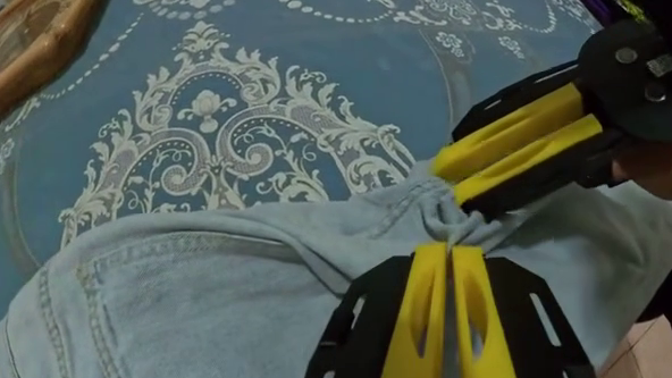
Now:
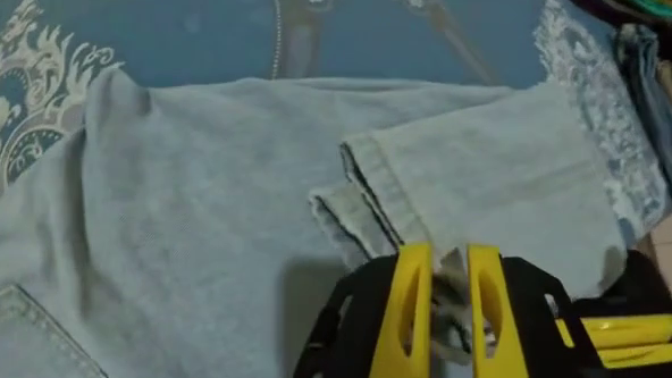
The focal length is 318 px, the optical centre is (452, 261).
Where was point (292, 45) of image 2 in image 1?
[456, 86]
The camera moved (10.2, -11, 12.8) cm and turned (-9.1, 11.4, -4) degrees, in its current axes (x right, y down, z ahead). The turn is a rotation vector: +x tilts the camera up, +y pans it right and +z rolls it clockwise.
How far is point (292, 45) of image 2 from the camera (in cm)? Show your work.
Same point in image 1: (456, 86)
Lens distortion: too large to triangulate
Depth by eye ≈ 24.5 cm
